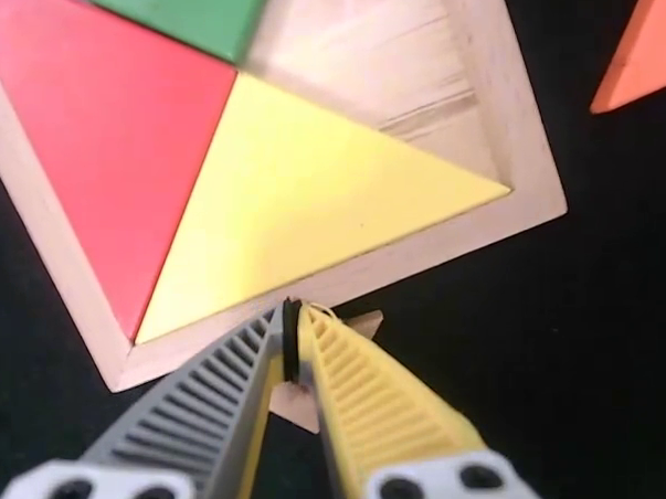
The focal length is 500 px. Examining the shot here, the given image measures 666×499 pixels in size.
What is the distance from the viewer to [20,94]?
0.117 metres

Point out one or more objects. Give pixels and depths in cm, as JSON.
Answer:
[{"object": "red triangle", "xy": [98, 137], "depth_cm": 11.9}, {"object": "yellow triangle", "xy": [308, 203], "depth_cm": 12.5}]

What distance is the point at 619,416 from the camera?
14.3 cm

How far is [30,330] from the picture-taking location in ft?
0.421

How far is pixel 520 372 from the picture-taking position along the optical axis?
13.9cm

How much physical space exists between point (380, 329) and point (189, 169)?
6.4 cm

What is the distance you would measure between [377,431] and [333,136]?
69mm

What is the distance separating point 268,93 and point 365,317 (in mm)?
62

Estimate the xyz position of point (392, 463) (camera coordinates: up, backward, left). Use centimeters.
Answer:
(-3.3, -8.0, -0.9)

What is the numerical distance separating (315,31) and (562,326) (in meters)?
0.100

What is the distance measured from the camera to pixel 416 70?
12.3cm

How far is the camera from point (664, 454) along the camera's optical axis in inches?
5.75

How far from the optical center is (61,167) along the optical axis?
12.0cm

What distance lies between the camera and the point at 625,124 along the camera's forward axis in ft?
0.427

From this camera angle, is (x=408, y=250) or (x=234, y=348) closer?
(x=234, y=348)

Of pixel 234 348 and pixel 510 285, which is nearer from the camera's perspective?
pixel 234 348

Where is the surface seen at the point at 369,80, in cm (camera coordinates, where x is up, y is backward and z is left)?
(4.2, -12.3, -0.9)
